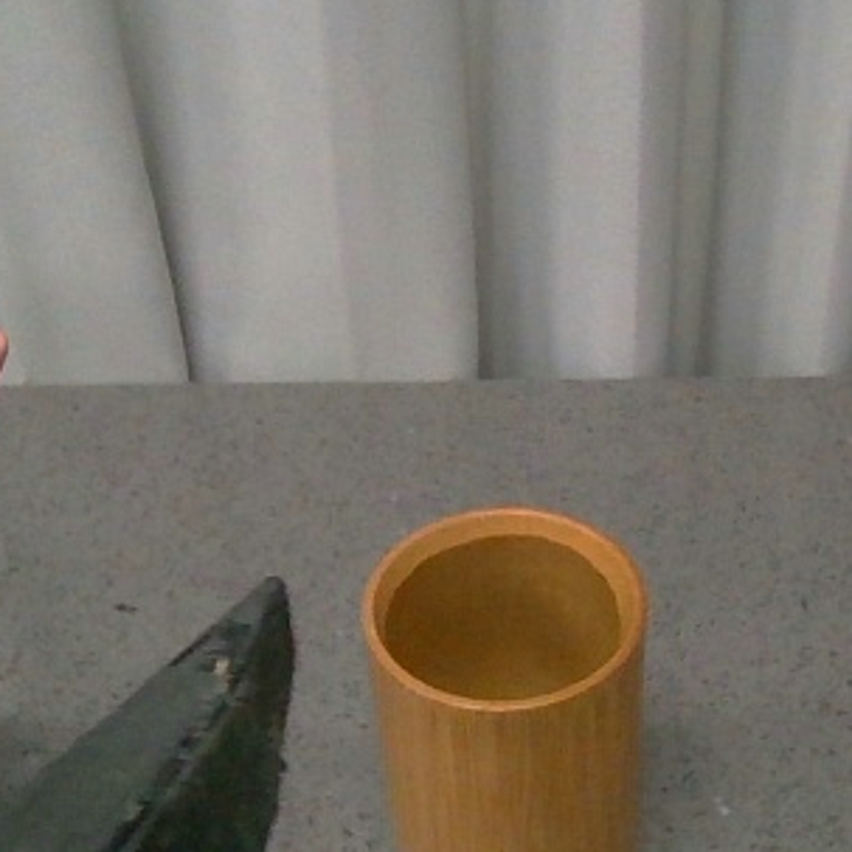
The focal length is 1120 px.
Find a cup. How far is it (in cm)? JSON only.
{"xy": [501, 617], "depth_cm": 35.8}
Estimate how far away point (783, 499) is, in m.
0.56
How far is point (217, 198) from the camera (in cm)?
61.6
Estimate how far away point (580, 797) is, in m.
0.31
